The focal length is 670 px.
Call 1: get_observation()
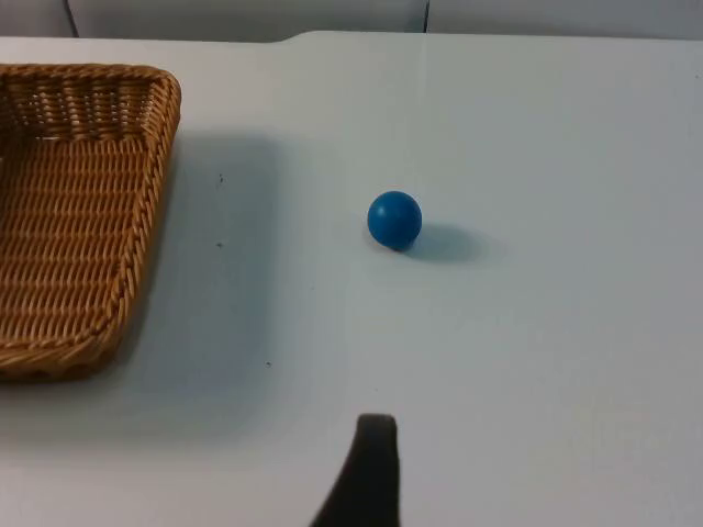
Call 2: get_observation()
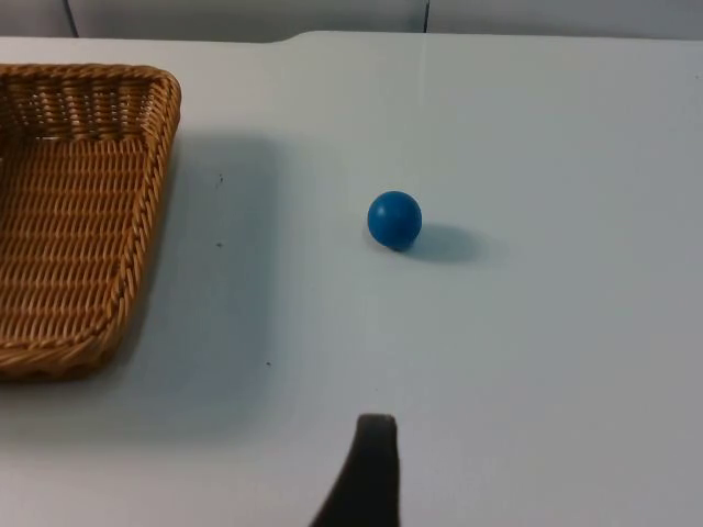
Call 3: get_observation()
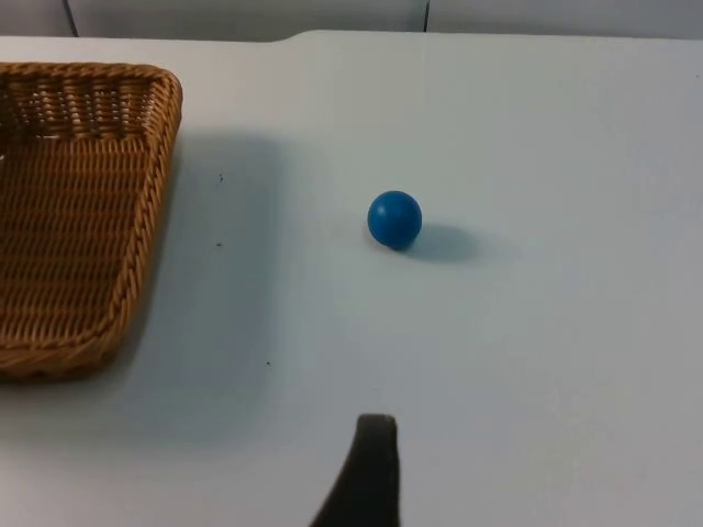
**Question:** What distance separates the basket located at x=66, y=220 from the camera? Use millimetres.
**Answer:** 534

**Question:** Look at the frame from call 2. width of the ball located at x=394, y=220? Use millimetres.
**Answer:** 43

